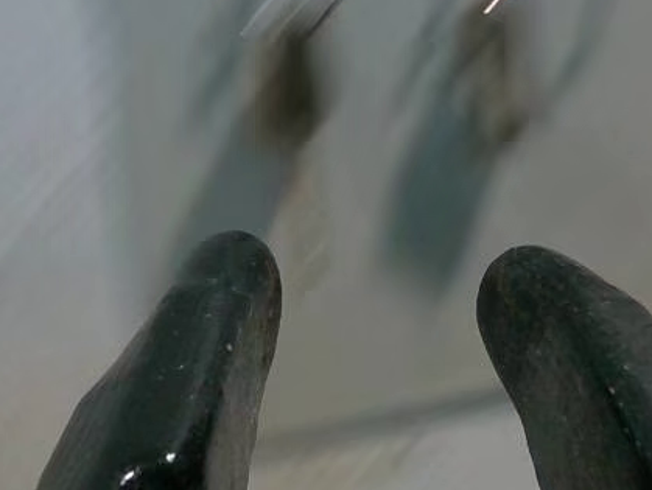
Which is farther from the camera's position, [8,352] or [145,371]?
[8,352]

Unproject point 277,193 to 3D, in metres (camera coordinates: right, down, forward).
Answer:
(-0.014, -0.015, 0.187)

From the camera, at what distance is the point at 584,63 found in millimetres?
207

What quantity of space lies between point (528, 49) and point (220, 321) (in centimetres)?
16.3

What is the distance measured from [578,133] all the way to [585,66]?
0.022 m

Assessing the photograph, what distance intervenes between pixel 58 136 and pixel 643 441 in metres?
0.154

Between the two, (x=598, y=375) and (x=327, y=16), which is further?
(x=327, y=16)

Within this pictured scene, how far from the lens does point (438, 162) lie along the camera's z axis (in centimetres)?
20.1

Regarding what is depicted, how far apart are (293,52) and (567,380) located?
0.422 feet

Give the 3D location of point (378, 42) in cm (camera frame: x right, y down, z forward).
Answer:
(1.6, -5.9, 18.3)

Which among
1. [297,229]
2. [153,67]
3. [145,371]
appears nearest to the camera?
[145,371]

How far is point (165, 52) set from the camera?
0.550ft

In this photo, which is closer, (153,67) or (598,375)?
(598,375)

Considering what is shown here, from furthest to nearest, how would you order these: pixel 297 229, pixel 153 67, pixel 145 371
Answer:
pixel 297 229, pixel 153 67, pixel 145 371

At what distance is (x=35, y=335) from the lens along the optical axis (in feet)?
0.593

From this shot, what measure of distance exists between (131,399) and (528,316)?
0.053 meters

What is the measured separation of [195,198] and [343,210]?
45 millimetres

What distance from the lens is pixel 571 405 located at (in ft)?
0.243

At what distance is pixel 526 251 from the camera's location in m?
0.099

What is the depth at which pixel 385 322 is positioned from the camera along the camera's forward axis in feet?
0.694

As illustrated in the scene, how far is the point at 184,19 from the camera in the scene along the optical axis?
0.545 feet

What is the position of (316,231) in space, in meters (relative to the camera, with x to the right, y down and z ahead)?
(-0.003, -0.004, 0.194)

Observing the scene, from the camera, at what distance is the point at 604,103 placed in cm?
21.4
